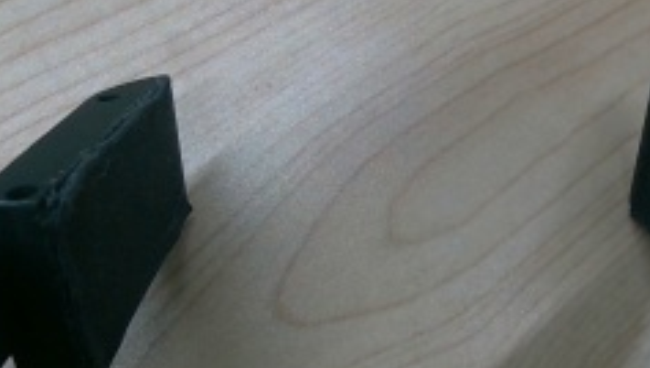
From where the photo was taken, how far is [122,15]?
0.13m

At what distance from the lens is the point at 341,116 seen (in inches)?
4.65

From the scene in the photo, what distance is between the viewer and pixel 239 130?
11.9 cm

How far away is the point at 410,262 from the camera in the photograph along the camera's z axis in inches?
4.26

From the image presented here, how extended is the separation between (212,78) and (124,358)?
55mm

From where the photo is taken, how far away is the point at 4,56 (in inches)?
4.99

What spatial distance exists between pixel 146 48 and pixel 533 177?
8.3 centimetres

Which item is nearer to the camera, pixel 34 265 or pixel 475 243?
pixel 34 265

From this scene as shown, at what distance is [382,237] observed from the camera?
0.361 ft

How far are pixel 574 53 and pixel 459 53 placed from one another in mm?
25

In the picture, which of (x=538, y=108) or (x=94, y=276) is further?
(x=538, y=108)

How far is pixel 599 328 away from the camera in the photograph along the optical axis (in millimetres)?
102

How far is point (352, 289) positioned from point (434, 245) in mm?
17

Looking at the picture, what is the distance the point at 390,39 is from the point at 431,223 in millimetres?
40

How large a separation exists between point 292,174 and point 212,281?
0.079 ft

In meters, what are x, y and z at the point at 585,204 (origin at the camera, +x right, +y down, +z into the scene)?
(0.049, 0.004, 0.109)

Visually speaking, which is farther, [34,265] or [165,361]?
[165,361]

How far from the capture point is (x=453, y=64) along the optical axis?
4.74 inches

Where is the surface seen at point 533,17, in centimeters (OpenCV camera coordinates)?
(4.5, -3.6, 12.3)

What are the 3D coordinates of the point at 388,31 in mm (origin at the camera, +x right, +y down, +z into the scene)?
(14, -32, 124)

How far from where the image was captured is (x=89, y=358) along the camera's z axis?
2.98 inches
